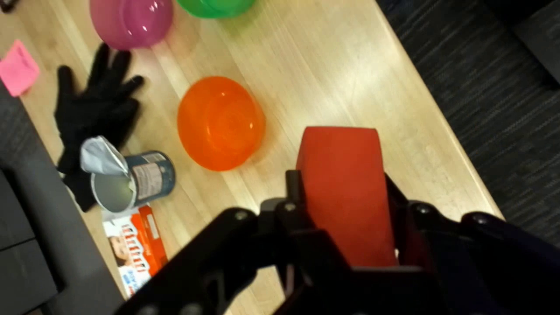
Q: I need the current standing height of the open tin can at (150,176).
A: 8.9 cm
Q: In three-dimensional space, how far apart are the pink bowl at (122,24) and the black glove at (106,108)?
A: 13.2 cm
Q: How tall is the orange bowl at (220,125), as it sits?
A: 3.8 cm
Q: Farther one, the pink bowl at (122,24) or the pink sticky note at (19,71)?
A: the pink sticky note
